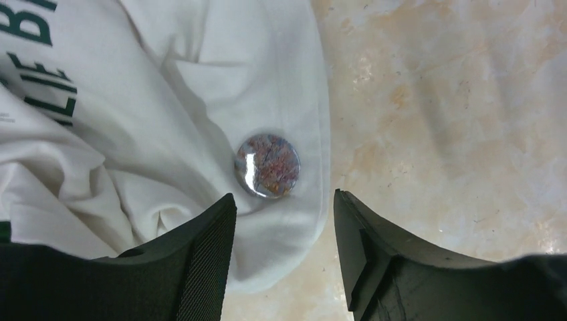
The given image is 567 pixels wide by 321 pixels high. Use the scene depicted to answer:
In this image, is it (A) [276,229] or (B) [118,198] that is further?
(A) [276,229]

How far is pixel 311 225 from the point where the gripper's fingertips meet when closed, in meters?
0.05

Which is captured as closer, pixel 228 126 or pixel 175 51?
pixel 175 51

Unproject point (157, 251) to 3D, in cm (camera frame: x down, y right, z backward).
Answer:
(2.3, -3.4, -7.4)

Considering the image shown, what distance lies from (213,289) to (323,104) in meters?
0.13

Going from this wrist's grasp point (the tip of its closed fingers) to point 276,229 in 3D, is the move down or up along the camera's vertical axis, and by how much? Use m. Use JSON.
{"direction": "down", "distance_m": 0.027}

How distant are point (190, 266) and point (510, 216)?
249 millimetres

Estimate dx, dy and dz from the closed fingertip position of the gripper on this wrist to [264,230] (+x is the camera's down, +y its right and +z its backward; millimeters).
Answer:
(28, -16, -45)

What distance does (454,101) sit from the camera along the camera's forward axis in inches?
7.83

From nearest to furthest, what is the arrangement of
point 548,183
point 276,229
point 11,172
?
point 11,172 → point 276,229 → point 548,183

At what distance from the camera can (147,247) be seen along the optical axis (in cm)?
7.9

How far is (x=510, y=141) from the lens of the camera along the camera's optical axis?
209 millimetres

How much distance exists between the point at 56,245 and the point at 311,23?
173 millimetres

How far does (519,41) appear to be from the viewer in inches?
7.57

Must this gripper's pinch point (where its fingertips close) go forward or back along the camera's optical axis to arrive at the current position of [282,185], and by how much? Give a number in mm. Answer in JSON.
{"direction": "forward", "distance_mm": 46}

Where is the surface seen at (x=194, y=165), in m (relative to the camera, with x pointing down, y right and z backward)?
(0.003, -0.058, -0.178)

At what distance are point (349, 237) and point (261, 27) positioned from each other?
0.12 m

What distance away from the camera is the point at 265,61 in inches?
6.69

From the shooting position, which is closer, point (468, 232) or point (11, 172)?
point (11, 172)

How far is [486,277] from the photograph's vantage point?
0.138 feet

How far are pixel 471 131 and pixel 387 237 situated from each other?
159 mm

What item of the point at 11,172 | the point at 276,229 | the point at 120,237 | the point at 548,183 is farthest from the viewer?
the point at 548,183

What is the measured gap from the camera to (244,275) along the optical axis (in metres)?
0.20

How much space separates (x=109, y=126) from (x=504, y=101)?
26.8 cm

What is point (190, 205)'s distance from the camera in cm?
16.8

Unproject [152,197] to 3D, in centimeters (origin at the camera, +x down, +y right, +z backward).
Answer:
(2.1, -7.9, -16.6)

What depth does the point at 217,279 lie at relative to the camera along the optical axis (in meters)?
0.11
